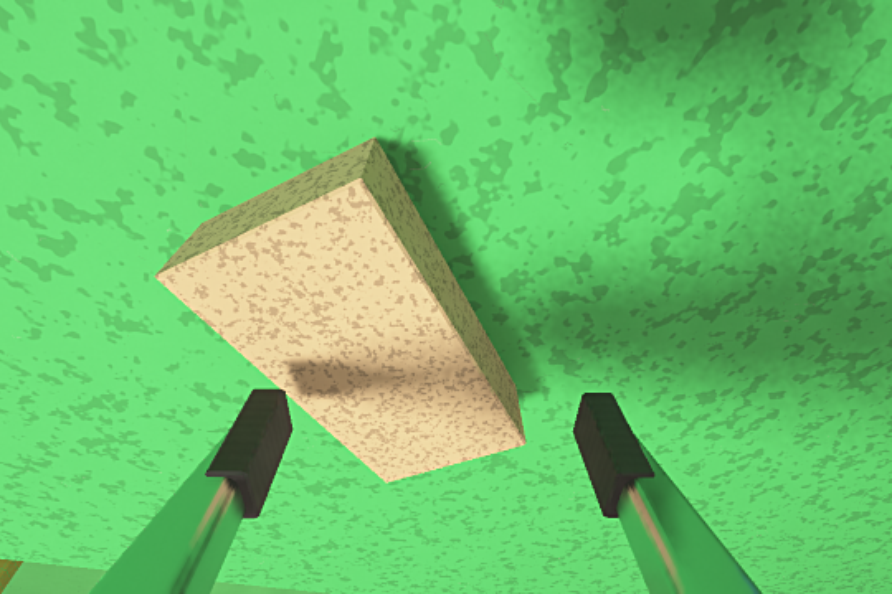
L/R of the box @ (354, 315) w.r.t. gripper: left
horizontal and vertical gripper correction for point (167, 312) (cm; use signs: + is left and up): (+9.4, +1.0)
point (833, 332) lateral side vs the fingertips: right
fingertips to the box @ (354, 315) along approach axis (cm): 0.9
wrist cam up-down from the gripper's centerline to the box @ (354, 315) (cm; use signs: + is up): +2.7
